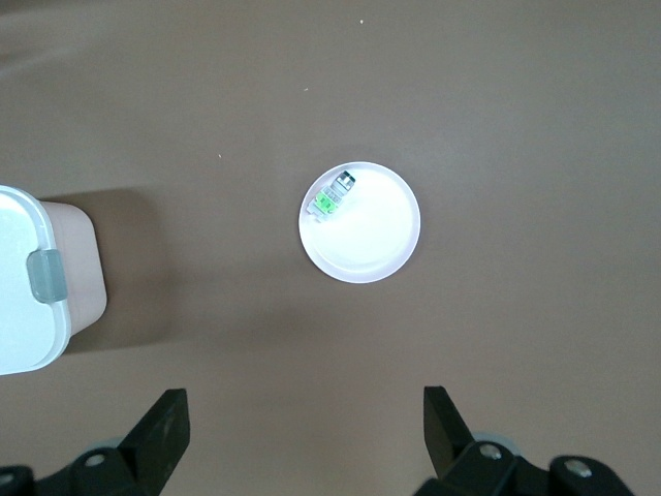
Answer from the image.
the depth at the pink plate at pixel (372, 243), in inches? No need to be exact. Around 24in.
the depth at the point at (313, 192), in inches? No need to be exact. Around 24in.
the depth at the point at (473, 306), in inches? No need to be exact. Around 25in.
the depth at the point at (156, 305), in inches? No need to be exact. Around 25in.
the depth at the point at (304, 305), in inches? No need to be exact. Around 25in.
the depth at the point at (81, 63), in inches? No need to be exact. Around 24in.
